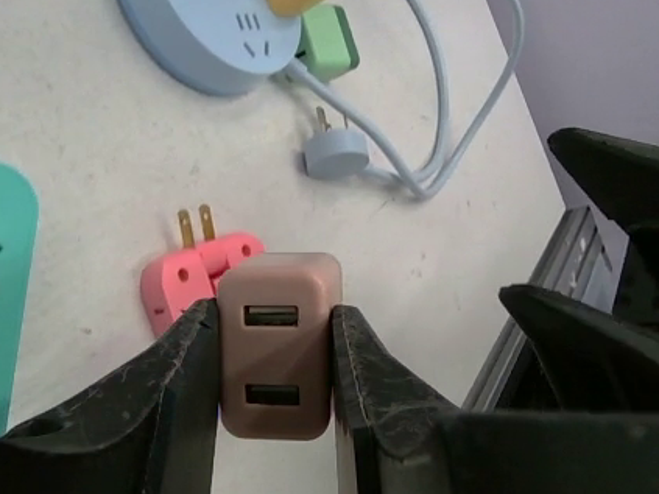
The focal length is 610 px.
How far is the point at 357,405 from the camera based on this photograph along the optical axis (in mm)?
86

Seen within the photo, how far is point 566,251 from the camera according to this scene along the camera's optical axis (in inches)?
26.73

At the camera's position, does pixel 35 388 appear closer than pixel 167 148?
Yes

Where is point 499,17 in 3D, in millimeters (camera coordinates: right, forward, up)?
(188, 686, 254)

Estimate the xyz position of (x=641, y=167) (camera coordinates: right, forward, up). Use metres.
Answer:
(0.111, 0.223, 0.028)

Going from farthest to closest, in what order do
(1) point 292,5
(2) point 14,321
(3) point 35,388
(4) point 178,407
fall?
(1) point 292,5 → (3) point 35,388 → (2) point 14,321 → (4) point 178,407

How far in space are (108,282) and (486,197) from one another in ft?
1.267

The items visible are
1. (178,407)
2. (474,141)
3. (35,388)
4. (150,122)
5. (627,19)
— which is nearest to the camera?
(178,407)

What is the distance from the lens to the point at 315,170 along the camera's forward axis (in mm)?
354

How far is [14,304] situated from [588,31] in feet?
2.169

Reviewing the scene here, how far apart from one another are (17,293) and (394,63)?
356 millimetres

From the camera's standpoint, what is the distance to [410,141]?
0.466 m

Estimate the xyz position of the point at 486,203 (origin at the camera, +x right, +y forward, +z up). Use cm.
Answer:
(13.8, 54.7, 3.8)

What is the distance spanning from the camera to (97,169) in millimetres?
251

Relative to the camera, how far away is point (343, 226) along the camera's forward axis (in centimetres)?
37.6

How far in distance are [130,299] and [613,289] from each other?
698 millimetres

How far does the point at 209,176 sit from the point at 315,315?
0.180 m

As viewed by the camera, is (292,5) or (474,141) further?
(474,141)

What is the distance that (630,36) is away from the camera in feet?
2.140

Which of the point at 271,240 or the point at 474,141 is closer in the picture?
the point at 271,240

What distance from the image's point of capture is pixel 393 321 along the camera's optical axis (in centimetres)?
39.7

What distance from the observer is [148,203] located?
0.268 meters

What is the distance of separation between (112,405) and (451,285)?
407 mm
